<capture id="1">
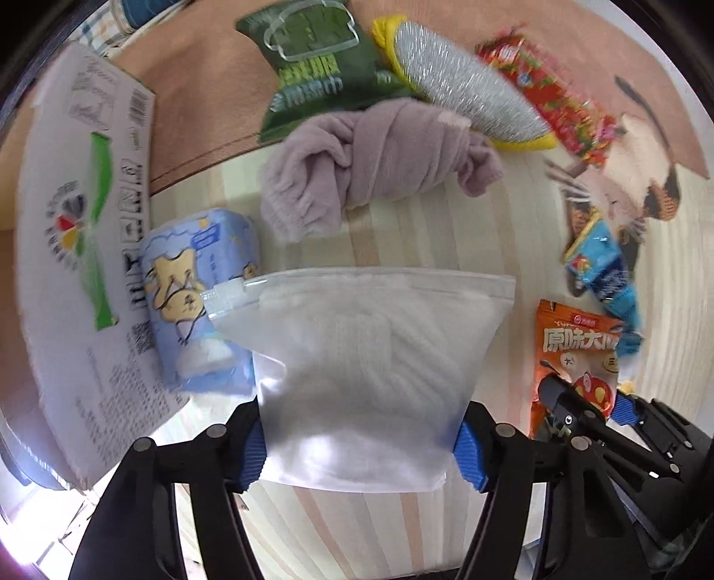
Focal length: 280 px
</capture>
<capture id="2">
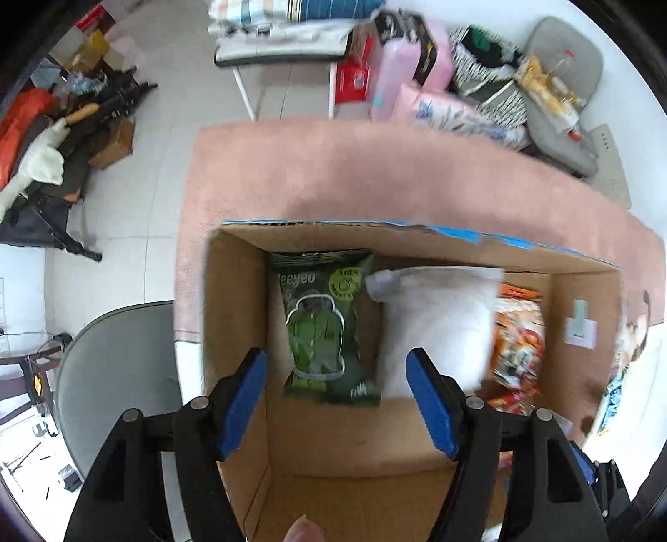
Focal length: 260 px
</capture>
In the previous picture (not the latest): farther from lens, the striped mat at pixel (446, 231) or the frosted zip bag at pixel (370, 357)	the striped mat
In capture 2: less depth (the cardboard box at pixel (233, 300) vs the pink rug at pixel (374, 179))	the cardboard box
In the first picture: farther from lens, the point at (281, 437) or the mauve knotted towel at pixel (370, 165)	the mauve knotted towel at pixel (370, 165)
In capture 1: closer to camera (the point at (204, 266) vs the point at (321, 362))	the point at (321, 362)
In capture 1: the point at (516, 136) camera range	116 millimetres
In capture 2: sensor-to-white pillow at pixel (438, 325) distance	167 millimetres
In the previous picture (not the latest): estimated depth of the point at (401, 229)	174 millimetres
